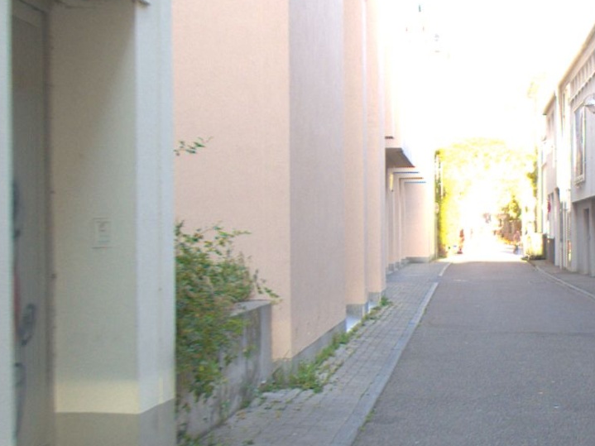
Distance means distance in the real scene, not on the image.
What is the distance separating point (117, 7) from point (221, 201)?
5947 mm

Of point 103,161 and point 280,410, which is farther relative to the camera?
point 280,410

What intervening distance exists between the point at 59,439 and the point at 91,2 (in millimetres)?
2283

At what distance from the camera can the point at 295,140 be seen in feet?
44.3

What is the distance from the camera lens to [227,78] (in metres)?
13.3

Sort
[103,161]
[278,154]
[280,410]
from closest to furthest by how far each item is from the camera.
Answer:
1. [103,161]
2. [280,410]
3. [278,154]

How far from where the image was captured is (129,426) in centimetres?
742

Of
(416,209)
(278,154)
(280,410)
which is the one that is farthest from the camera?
(416,209)

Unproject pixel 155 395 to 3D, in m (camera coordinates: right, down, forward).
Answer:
(-0.80, 0.93, 7.69)

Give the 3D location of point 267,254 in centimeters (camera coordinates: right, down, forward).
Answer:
(-28, 29, 1325)

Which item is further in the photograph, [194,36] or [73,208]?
[194,36]

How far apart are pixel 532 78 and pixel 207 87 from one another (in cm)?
6268

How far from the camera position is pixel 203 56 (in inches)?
524

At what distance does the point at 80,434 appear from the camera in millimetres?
7501

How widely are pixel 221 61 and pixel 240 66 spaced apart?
194mm

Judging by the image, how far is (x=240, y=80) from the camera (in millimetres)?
13271

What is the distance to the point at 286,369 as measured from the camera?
1316 cm

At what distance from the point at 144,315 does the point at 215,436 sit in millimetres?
2179

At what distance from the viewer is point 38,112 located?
7317 mm

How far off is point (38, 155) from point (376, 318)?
50.3 ft

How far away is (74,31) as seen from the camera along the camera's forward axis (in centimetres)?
750

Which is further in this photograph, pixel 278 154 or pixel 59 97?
pixel 278 154

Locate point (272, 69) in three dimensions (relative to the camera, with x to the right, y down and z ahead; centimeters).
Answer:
(-24, -143, 1324)
